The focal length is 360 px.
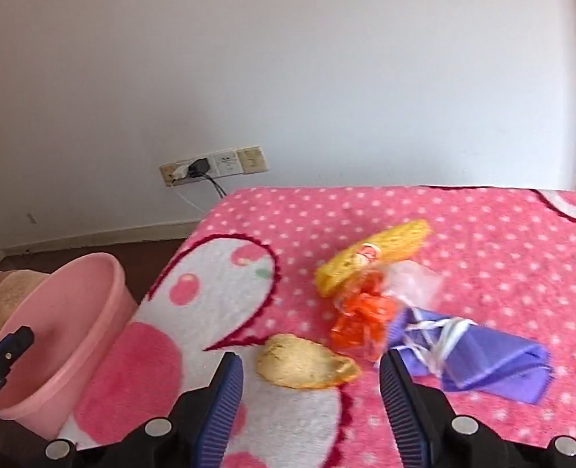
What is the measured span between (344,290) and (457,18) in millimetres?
781

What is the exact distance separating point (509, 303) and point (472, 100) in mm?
753

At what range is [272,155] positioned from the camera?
1064 mm

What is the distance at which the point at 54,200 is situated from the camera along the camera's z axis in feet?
5.313

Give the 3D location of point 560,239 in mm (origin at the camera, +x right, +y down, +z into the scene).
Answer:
(207, -2, 214)

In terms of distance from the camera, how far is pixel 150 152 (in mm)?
1206

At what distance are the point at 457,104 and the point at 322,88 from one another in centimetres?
34.9

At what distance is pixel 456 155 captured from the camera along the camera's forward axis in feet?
2.848

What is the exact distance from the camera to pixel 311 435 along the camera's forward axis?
169mm

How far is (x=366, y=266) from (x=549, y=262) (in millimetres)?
140

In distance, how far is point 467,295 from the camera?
21.0cm

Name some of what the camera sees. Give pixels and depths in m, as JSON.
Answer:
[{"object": "peel", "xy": [302, 352], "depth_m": 0.208}, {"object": "orange wrapper", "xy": [363, 321], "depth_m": 0.188}, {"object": "purple bag", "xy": [478, 355], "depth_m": 0.143}, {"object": "pink bucket", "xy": [63, 335], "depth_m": 0.391}]

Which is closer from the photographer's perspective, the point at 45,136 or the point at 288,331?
the point at 288,331

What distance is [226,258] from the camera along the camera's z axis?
0.319 m

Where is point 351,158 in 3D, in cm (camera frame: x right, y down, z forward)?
(17.7, -21.7, 98.8)

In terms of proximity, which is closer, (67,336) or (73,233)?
(67,336)

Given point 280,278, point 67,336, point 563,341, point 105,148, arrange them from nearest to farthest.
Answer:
point 563,341 < point 280,278 < point 67,336 < point 105,148

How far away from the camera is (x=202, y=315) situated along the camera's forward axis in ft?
0.896
